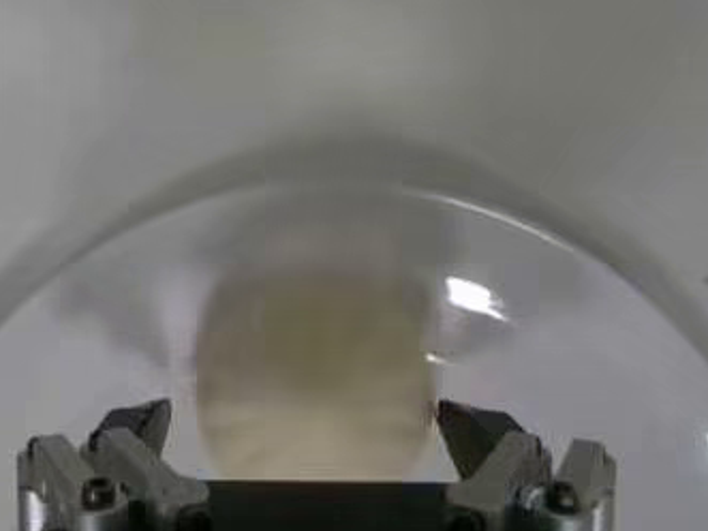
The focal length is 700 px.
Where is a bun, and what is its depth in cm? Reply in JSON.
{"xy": [309, 371], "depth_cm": 25.1}
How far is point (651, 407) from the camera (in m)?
0.251
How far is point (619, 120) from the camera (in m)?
0.269
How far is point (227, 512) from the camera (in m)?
0.153
